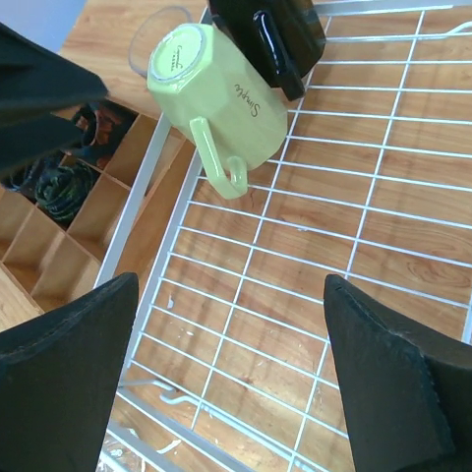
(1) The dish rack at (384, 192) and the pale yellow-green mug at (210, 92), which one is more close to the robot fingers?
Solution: the pale yellow-green mug
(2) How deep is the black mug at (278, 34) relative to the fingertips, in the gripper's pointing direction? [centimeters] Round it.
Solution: 23 centimetres
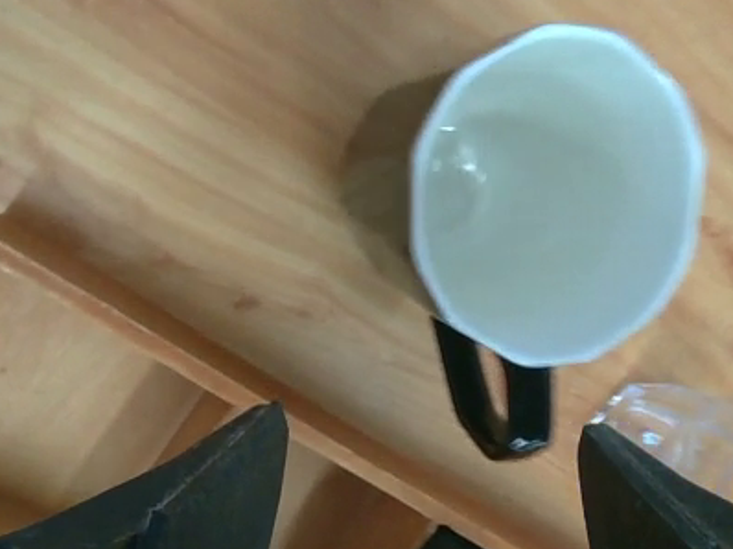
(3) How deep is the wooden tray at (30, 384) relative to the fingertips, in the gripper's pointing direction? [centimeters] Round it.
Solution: 6 centimetres
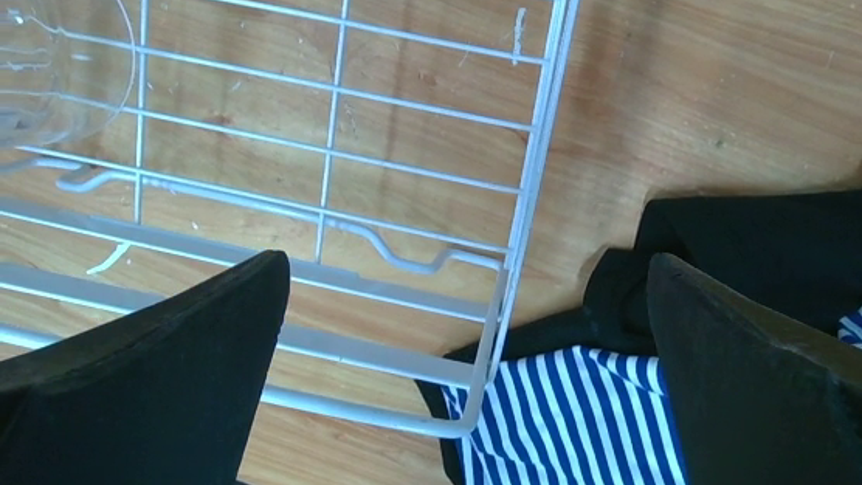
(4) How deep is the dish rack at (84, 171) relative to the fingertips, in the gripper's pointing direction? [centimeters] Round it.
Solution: 13 centimetres
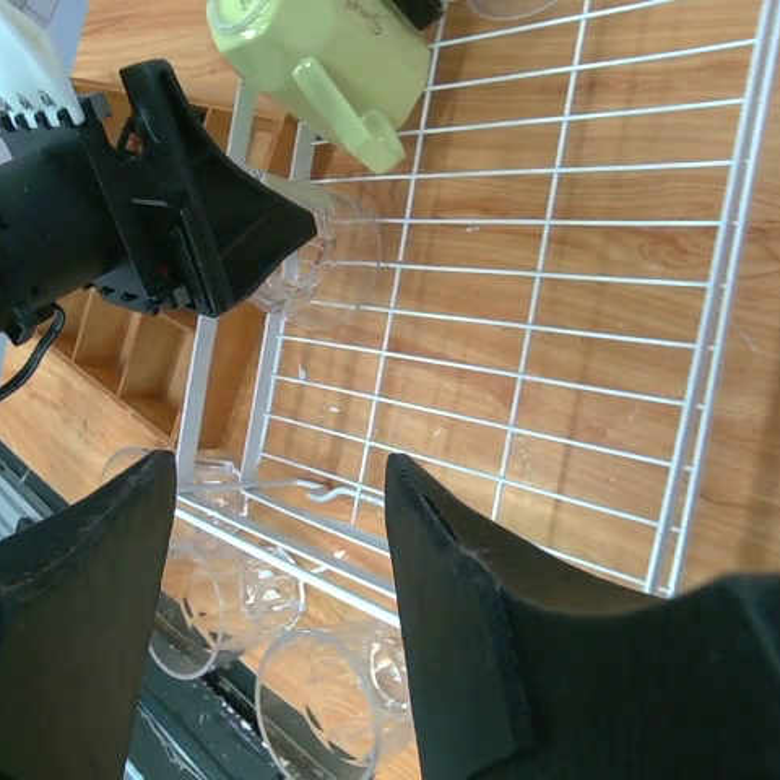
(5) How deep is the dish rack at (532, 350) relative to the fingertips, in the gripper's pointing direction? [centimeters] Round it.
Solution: 17 centimetres
